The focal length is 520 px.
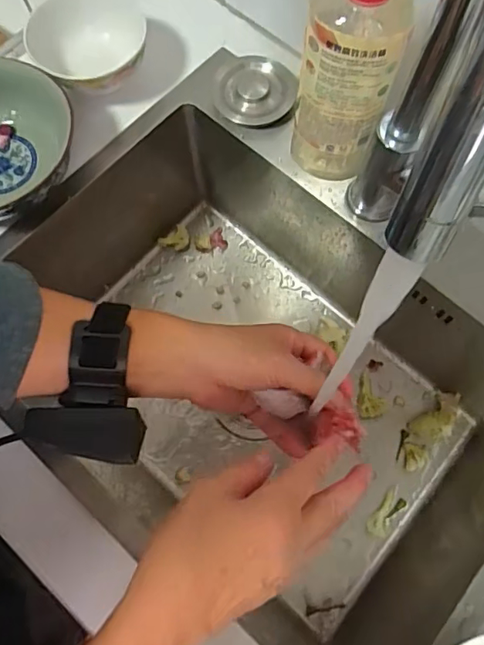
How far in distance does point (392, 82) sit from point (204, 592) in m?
0.348

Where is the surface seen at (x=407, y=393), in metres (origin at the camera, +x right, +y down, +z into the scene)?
(0.199, 0.082, 0.624)

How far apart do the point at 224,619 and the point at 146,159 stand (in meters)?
0.538

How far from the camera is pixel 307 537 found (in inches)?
12.05

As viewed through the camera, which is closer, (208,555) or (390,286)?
(390,286)

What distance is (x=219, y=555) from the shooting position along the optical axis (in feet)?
0.893

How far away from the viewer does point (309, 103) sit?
1.285 feet

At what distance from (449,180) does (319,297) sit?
0.488 m

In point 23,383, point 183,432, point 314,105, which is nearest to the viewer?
point 23,383

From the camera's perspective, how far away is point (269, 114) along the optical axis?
49.5 centimetres

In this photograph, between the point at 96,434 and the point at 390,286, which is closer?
the point at 390,286

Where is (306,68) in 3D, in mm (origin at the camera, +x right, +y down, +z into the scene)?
(49, -190, 369)

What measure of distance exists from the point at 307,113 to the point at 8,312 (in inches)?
10.47

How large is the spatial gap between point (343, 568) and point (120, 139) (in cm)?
50.8

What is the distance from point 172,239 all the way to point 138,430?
0.367m

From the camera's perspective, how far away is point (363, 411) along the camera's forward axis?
0.616m

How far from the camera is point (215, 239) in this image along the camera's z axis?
678 millimetres

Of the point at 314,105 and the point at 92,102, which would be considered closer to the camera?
the point at 314,105

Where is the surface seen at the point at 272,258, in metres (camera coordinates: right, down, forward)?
(0.040, -0.085, 0.665)

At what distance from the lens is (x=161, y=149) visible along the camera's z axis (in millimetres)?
661

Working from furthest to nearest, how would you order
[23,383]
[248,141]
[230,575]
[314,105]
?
1. [248,141]
2. [314,105]
3. [23,383]
4. [230,575]

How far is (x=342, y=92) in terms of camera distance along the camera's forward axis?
14.38 inches

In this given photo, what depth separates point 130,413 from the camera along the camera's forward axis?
34.6 cm
